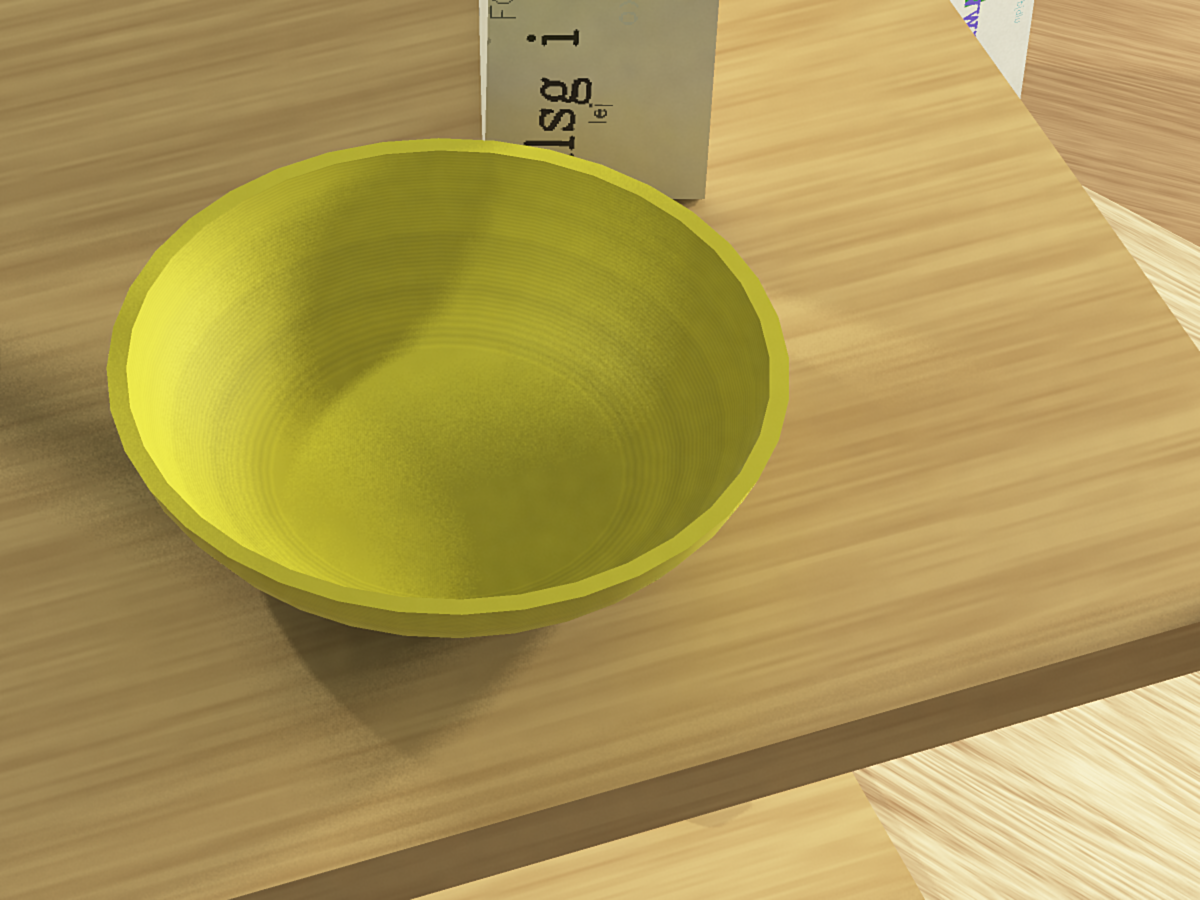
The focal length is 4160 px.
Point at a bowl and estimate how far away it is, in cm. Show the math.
Position in the image: (448, 385)
Endpoints: (108, 388), (788, 388)
Size in pixels = 788 - 108 = 680 px
Physical size ~ 10.4 cm
Depth = focal length * physical size / size in pixels = 4160 * 10.4 / 680 = 63.6 cm
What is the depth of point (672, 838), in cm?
88.6
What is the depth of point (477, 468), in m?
0.654
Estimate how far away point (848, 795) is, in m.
0.896
